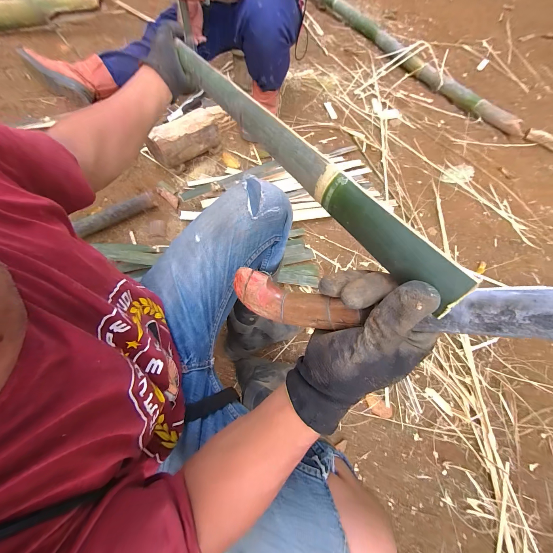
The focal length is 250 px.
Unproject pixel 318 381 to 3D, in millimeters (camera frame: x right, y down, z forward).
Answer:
(36, 89, 212)

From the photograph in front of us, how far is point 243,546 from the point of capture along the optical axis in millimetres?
276

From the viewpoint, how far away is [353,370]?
0.605 feet

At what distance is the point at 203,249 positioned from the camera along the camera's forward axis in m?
0.416

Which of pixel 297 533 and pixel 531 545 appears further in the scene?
pixel 531 545

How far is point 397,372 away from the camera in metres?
0.187

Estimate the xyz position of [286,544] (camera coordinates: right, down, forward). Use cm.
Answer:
(1.0, 28.4, 26.6)

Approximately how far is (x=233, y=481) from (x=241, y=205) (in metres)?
0.344

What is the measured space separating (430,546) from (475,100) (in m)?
1.817

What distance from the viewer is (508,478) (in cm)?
63.6

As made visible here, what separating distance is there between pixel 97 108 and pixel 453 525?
111.6 cm

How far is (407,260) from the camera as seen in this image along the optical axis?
163 mm

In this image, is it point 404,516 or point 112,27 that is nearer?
point 404,516

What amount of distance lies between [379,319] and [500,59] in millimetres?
2398

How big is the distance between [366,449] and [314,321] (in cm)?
62.2

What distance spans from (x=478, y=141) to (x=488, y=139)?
5.7 centimetres

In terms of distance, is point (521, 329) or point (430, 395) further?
point (430, 395)

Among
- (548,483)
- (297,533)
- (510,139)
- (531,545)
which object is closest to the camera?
(297,533)

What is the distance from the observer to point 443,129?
1.248 metres

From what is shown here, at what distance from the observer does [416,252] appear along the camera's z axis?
0.520ft

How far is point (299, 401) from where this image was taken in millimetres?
224

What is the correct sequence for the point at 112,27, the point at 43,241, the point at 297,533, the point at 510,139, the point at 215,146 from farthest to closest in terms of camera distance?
the point at 112,27 → the point at 510,139 → the point at 215,146 → the point at 297,533 → the point at 43,241

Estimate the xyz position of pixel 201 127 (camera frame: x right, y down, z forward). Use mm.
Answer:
(-280, -560, 943)
